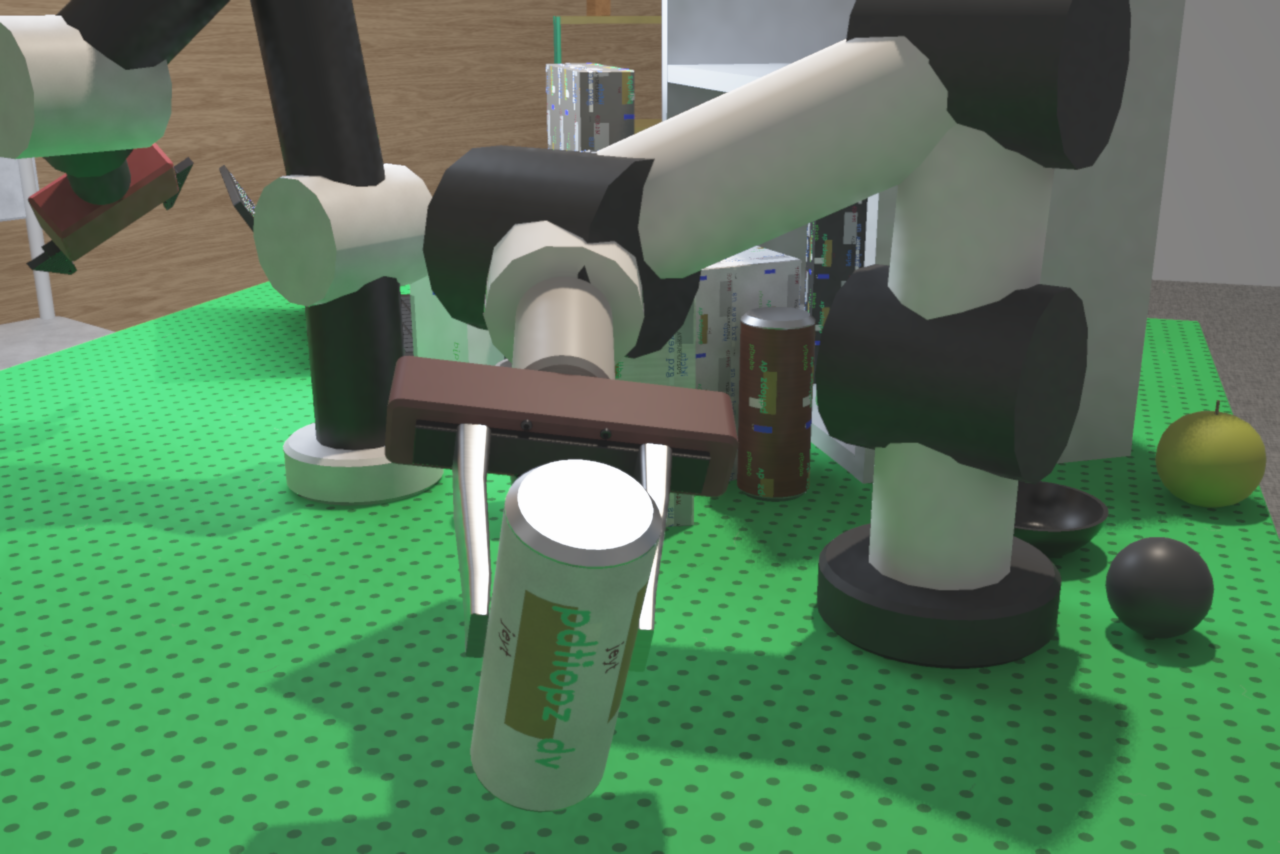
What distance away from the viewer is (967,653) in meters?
0.686

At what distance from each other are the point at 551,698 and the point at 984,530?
1.105 ft

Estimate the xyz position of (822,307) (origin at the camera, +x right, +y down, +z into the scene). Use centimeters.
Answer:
(16.2, -10.6, 114.0)

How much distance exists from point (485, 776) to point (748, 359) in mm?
478

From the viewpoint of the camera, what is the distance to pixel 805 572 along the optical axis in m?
0.813

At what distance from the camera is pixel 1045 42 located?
601 millimetres

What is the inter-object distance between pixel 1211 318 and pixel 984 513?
4359 millimetres

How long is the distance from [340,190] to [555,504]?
20.39 inches

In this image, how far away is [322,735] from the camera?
0.631 meters

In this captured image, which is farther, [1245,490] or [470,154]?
[1245,490]

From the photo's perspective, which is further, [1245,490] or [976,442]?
[1245,490]

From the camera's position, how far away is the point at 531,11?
4.121 meters

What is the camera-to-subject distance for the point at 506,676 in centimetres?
44.8

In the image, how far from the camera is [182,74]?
10.646 ft

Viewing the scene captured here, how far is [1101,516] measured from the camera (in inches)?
32.65

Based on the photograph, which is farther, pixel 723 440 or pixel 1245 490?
pixel 1245 490

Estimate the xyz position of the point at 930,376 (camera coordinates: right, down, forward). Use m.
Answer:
(0.150, -0.026, 0.662)
